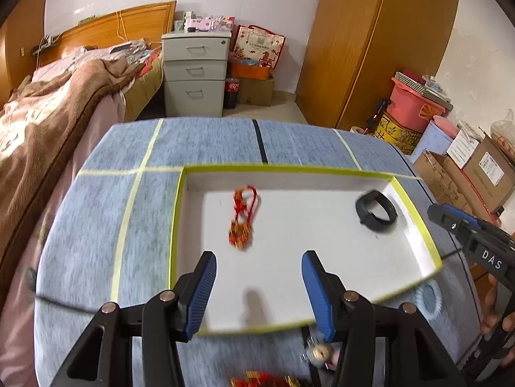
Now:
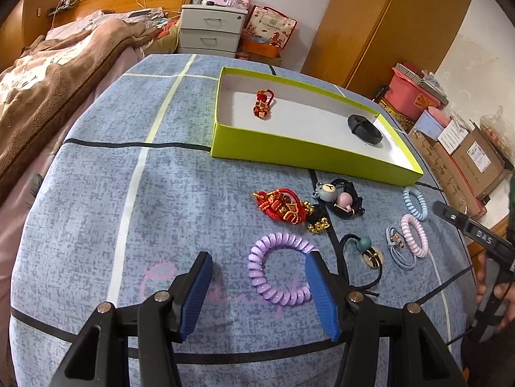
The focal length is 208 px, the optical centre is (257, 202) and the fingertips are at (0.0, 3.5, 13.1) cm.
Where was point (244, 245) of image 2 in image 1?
out of view
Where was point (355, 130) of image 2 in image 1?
[365, 221]
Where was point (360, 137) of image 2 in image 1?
[371, 227]
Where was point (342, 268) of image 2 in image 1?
out of view
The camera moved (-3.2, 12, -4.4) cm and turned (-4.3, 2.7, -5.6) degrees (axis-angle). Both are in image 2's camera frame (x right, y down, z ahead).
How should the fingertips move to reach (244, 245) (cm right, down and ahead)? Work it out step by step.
In image 1: out of view, so can't triangulate
Estimated depth ≈ 13.7 cm
Right of the camera = (x - centre x) × depth / focal length = (244 - 257) × 13.7 / 208 = -0.9 cm
Down from the camera = (y - centre y) × depth / focal length = (245 - 202) × 13.7 / 208 = 2.8 cm
Offset = (right, down, depth) - fingertips = (-0.9, 2.8, 13.7) - (0.0, 3.5, 13.1) = (-0.9, -0.7, 0.6) cm
Is that point where the fingertips would close? maybe
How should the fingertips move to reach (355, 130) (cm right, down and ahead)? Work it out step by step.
In image 1: (365, 221)
Lens distortion: too large to triangulate
Estimated depth ≈ 26.5 cm
Right of the camera ≈ 14.2 cm
Down from the camera ≈ -10.5 cm
Offset = (right, down, depth) - fingertips = (14.2, -10.5, 26.5) - (0.0, 3.5, 13.1) = (14.2, -14.0, 13.4) cm
Is that point where the fingertips would close? no
